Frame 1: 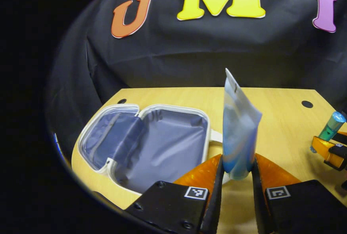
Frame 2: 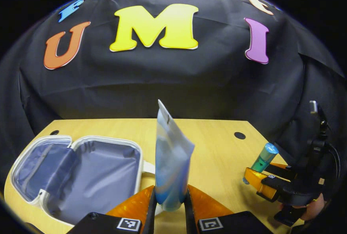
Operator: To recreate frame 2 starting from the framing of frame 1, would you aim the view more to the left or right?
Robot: Right
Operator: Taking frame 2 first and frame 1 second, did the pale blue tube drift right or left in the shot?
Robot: Right
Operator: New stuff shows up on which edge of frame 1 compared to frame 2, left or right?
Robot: Left
